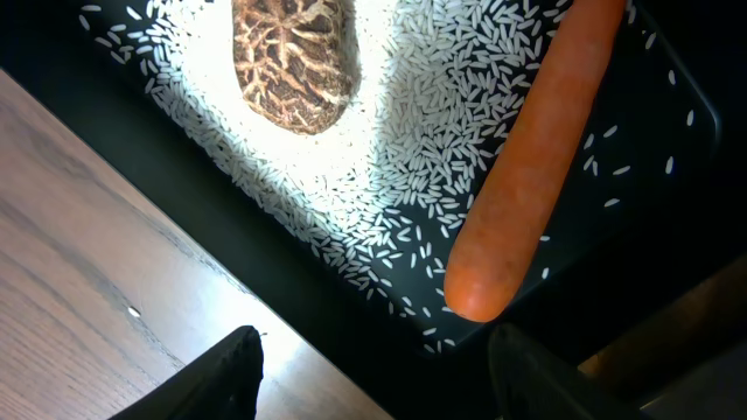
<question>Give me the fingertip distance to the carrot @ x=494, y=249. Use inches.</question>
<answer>2.7</answer>
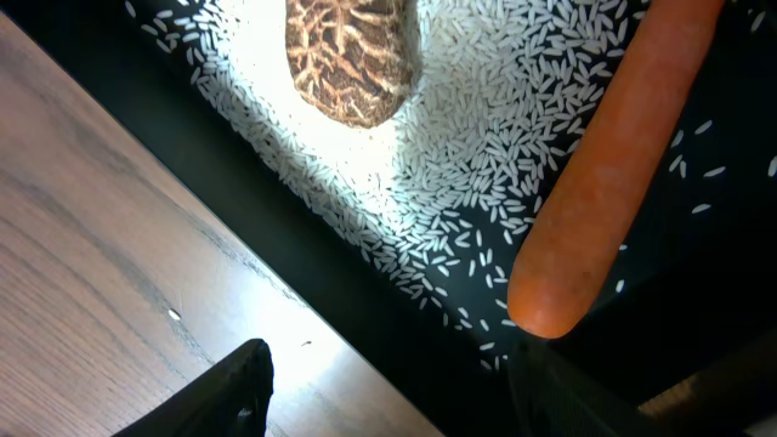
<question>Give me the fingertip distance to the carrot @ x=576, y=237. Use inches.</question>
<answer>3.1</answer>
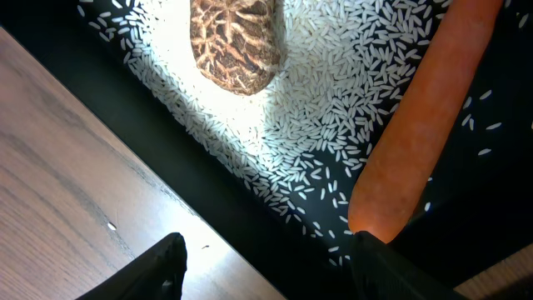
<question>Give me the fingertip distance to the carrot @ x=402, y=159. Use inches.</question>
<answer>3.0</answer>
